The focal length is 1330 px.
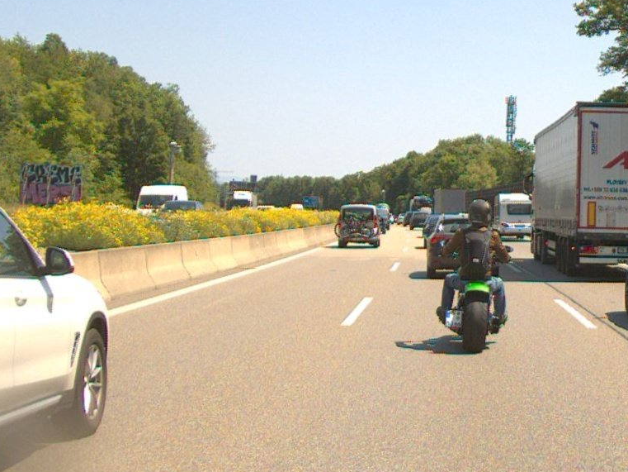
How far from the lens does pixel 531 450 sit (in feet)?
28.4

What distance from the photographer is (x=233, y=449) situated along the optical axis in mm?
8892

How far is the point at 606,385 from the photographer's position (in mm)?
11879

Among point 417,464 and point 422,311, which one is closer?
point 417,464

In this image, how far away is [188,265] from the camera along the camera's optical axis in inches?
1205

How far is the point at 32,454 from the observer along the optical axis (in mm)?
8496

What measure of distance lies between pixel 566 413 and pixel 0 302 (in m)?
4.73

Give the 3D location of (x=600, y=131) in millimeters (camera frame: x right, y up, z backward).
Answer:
(6619, 2322, -30372)

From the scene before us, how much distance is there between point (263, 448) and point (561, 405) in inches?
118

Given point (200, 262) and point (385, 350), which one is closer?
point (385, 350)

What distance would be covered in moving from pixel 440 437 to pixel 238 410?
2079mm

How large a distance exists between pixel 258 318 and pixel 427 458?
462 inches

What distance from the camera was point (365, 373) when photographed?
13.0m

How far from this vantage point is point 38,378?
8.13 metres

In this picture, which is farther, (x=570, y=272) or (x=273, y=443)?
(x=570, y=272)

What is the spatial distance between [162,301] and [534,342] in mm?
9280

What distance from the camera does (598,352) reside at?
48.4ft

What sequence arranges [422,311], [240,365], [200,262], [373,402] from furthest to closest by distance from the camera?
1. [200,262]
2. [422,311]
3. [240,365]
4. [373,402]

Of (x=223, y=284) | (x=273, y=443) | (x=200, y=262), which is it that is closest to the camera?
(x=273, y=443)

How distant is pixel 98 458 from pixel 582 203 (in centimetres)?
2318

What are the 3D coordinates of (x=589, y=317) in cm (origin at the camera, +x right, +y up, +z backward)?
(412, -118, -1972)

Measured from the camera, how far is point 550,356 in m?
14.5

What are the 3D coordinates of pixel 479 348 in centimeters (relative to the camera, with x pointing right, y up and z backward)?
(178, -116, -1429)
